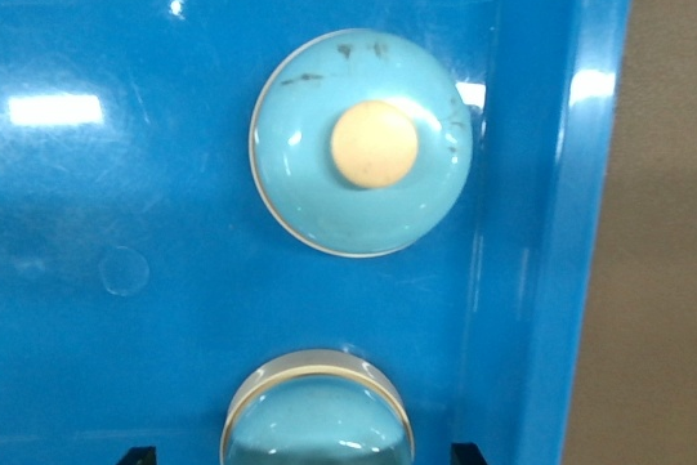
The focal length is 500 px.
Does the width of the bell exceed 3 cm?
Yes
Tell me the distance from the camera to the bell.
Approx. 11.4 cm
